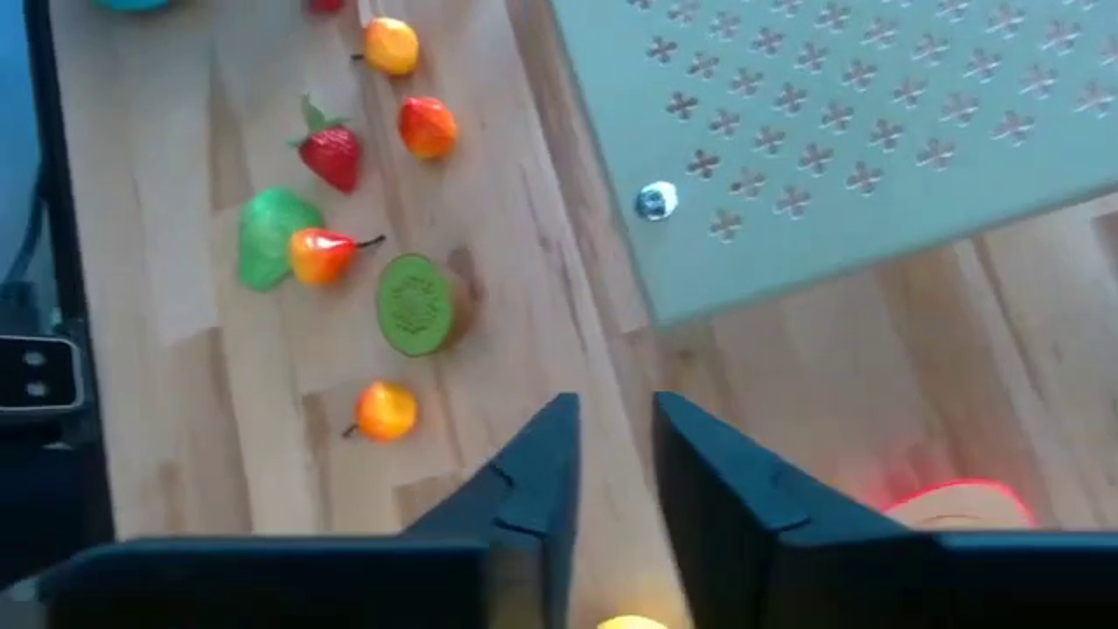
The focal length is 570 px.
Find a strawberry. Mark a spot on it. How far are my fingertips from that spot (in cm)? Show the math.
Where the fingertips would meet: pixel (624, 410), depth ≈ 10.9 cm
Strawberry: pixel (327, 147), depth ≈ 30.7 cm
Ahead = object depth - fingertip depth = 30.7 - 10.9 = 19.8 cm
Right of the fingertips ≈ -14.3 cm
Down from the fingertips ≈ -10.9 cm
Distance = √(ahead² + right² + down²) = √(19.8² + (-14.3)² + (-10.9)²) = 26.7 cm
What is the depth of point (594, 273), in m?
0.292
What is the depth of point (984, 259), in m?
0.254
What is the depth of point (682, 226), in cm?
13.0
